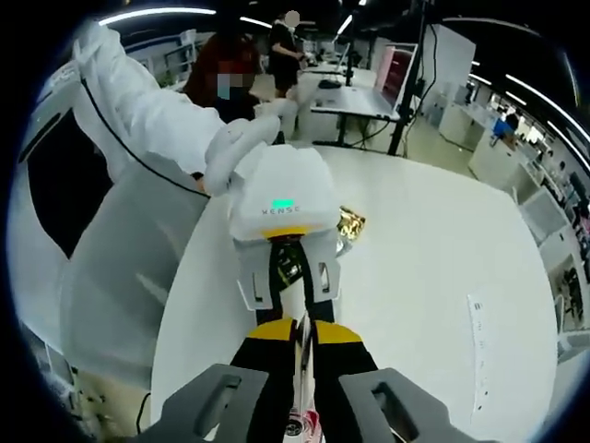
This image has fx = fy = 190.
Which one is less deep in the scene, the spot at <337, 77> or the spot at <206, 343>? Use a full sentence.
For the spot at <337, 77> versus the spot at <206, 343>, closer to the camera is the spot at <206, 343>.
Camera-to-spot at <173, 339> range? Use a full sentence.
The distance from the camera to the spot at <173, 339> is 22.5 centimetres.
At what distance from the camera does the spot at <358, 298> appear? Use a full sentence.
Seen from the camera, the spot at <358, 298> lies at a depth of 29.3 centimetres.
